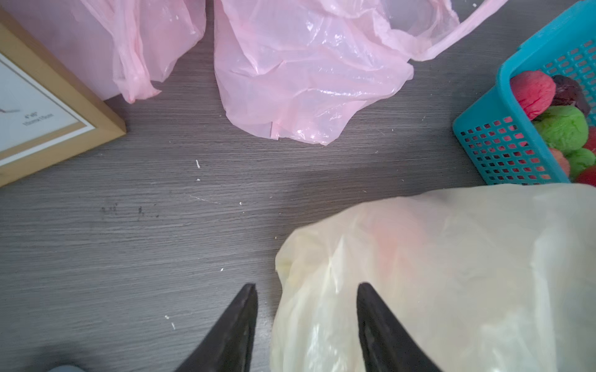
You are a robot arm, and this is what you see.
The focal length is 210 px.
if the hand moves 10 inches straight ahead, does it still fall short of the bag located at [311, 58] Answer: Nope
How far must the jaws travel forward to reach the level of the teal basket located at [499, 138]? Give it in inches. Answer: 7.6
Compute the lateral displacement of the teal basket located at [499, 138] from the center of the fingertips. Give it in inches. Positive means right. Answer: 9.8
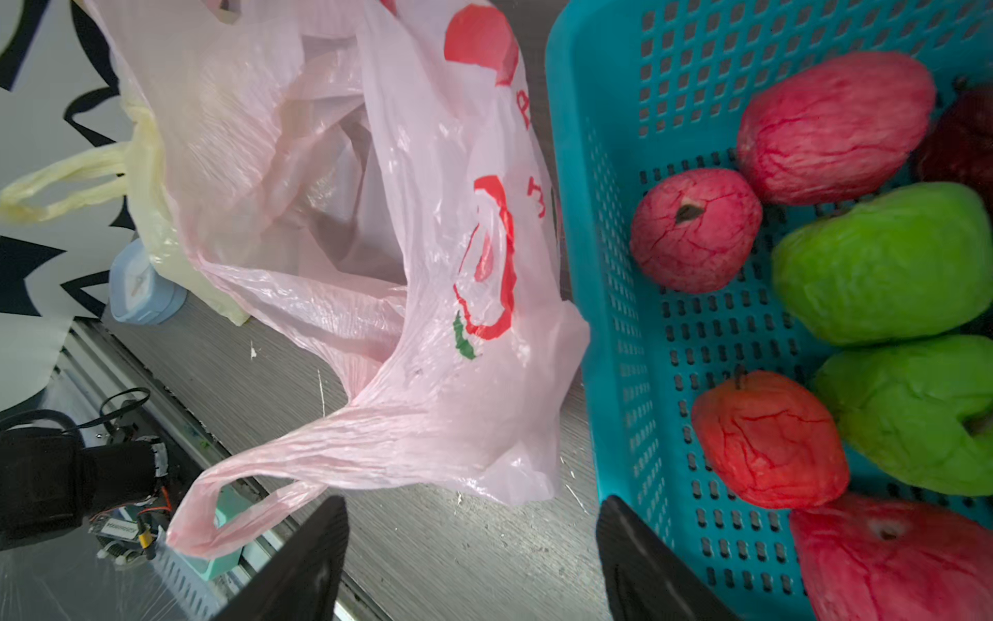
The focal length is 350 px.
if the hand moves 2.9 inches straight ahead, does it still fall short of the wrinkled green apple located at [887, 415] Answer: Nope
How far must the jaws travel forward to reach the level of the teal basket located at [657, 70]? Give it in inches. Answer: 6.8
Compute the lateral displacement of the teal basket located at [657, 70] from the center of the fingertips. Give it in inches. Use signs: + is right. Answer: 3.8
